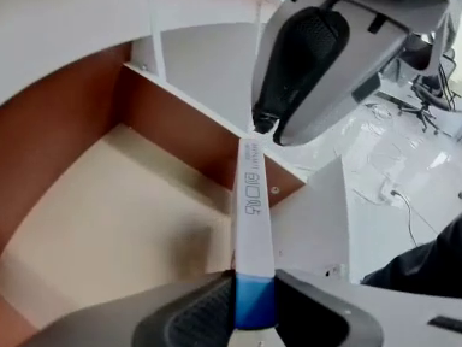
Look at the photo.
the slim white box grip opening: 2.2 cm
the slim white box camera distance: 12.1 cm
